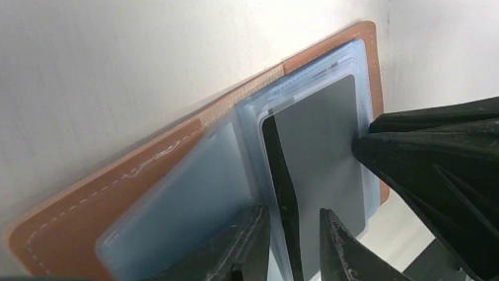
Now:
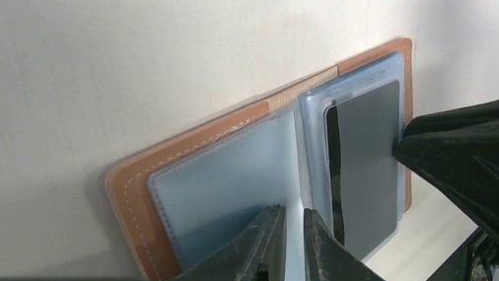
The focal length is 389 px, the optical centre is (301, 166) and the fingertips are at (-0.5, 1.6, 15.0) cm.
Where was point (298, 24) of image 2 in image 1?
[236, 11]
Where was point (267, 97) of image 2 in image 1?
[199, 110]
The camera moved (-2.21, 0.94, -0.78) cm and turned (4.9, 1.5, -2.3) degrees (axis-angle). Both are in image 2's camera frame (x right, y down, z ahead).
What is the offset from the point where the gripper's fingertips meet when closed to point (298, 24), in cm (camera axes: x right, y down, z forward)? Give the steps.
In image 1: (236, 11)
Lens distortion: small
Corrected for the turn = (236, 11) rotated by (-4.9, -1.5, 2.3) degrees = (233, 45)
Parallax in x = 233 - 298 = -65 px
Pixels from centre = 233 - 301 = -68 px
Depth = (focal length × move right - pixels from centre × move ahead) / parallax = (389 × (-2.21) - (-68) × (-0.78)) / (-65) = (-859.69 - 53.04) / (-65) = -912.73 / (-65) = 14.0 cm
Right of the camera = (x - centre x) × depth / focal length = (298 - 301) × 14.0 / 389 = -0.1 cm
Down from the camera = (y - centre y) × depth / focal length = (24 - 166) × 14.0 / 389 = -5.1 cm
From the fingertips = (right, down, depth) - fingertips = (-0.1, -5.1, 14.0) - (-0.5, 1.6, 15.0) = (0.4, -6.7, -1.0) cm
Between the fingers? no
